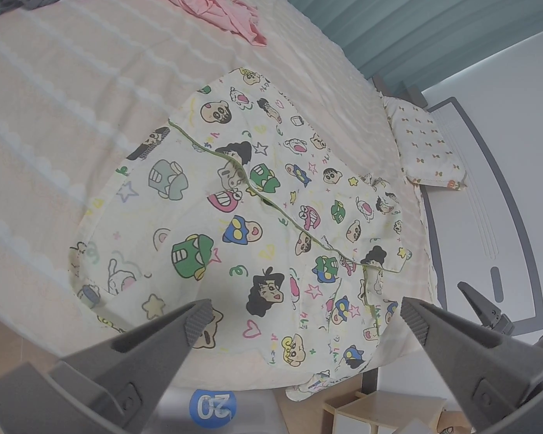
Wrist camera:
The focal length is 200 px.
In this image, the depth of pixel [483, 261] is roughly 56.8 cm.
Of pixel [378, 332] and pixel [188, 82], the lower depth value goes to pixel [188, 82].
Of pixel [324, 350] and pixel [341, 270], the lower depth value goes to pixel [324, 350].
